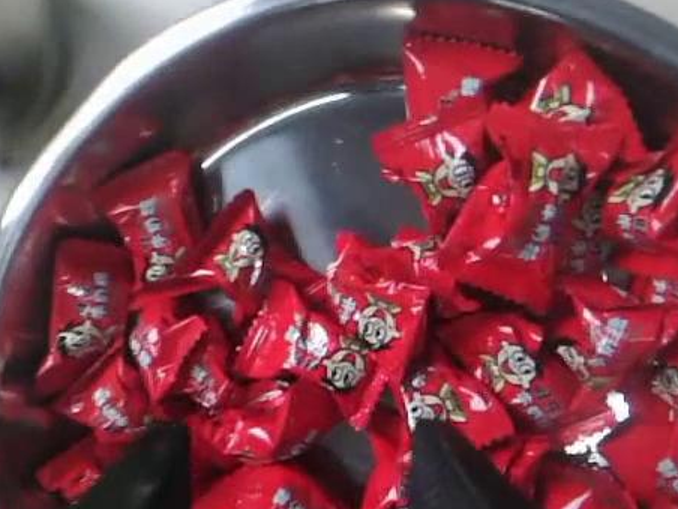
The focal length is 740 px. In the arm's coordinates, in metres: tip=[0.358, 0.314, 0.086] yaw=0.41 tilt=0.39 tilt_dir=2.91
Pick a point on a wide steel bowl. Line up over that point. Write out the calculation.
Wide steel bowl: at (275, 81)
Spot straight below the gripper: (391, 362)
Offset right in the picture ≈ -0.036 m
Offset up in the picture ≈ 0.073 m
Picture right, in the arm's axes = (cos(yaw), sin(yaw)) = (cos(0.41), sin(0.41)) = (0.917, 0.399)
Picture up, in the arm's axes = (-sin(yaw), cos(yaw)) = (-0.399, 0.917)
Move = offset right × picture right + offset up × picture up = -0.036 × (0.917, 0.399) + 0.073 × (-0.399, 0.917) = (-0.062, 0.053) m
New position = tip + move = (0.358, 0.314) + (-0.062, 0.053) = (0.296, 0.367) m
Length of the move = √((-0.062)² + 0.053²) = 0.082 m
Already lined up (within 0.02 m)? 0.082 ≥ 0.02, so no
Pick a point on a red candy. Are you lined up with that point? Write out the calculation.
Red candy: at (92, 269)
Spot straight below the gripper: (391, 362)
Offset right in the picture ≈ -0.088 m
Offset up in the picture ≈ 0.020 m
Picture right, in the arm's axes = (cos(yaw), sin(yaw)) = (cos(0.41), sin(0.41)) = (0.917, 0.399)
Picture up, in the arm's axes = (-sin(yaw), cos(yaw)) = (-0.399, 0.917)
Move = offset right × picture right + offset up × picture up = -0.088 × (0.917, 0.399) + 0.020 × (-0.399, 0.917) = (-0.089, -0.017) m
New position = tip + move = (0.358, 0.314) + (-0.089, -0.017) = (0.269, 0.297) m
Length of the move = √((-0.089)² + (-0.017)²) = 0.091 m
Lined up (within 0.02 m)? 0.091 ≥ 0.02, so no
